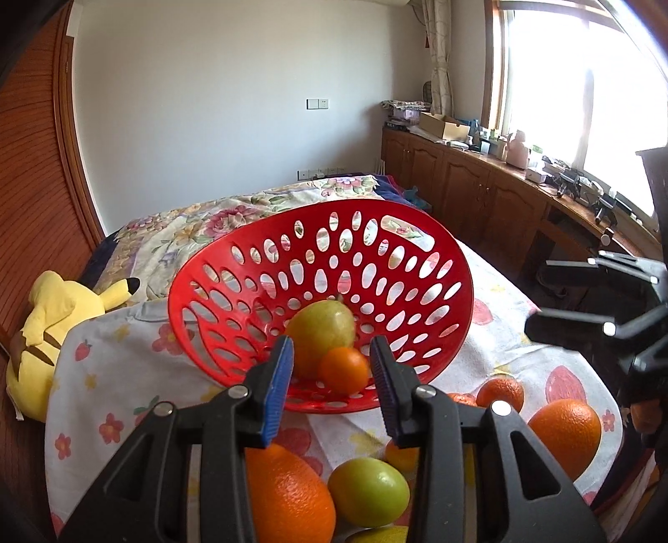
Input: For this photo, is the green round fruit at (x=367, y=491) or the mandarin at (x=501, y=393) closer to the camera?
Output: The green round fruit, it seems.
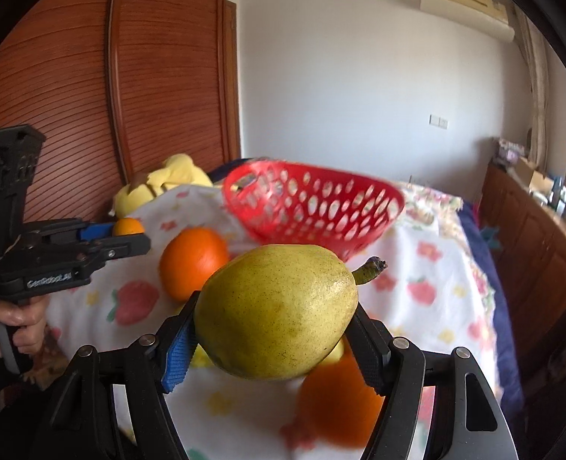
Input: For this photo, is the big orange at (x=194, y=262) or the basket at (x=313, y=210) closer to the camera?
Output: The big orange, it seems.
